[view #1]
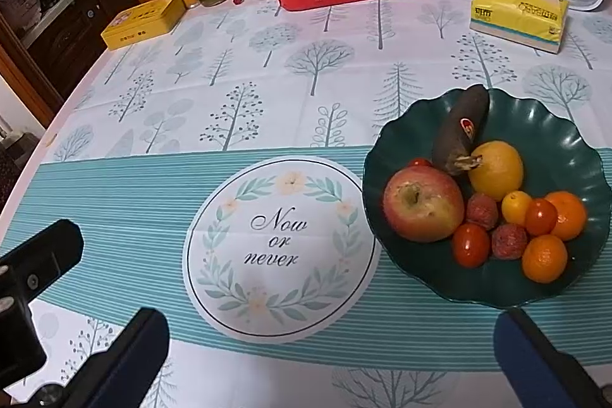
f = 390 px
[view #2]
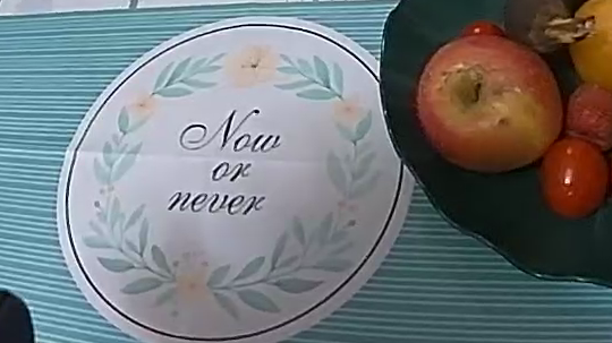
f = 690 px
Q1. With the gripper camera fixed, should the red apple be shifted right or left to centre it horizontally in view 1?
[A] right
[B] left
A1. [B] left

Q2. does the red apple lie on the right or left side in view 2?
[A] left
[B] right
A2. [B] right

